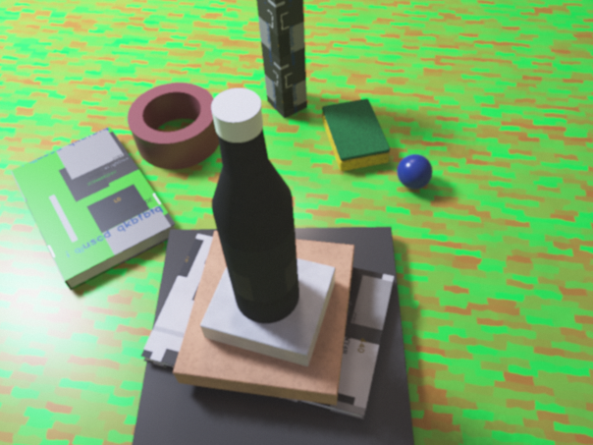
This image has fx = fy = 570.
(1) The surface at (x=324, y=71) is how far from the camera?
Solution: 85.2 centimeters.
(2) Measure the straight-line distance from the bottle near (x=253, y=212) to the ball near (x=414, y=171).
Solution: 33.6 centimeters.
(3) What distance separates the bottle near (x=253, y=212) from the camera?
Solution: 39.3 centimeters.
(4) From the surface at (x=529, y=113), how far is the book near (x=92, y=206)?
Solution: 58.5 centimeters.
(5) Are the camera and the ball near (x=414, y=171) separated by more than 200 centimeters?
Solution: No.
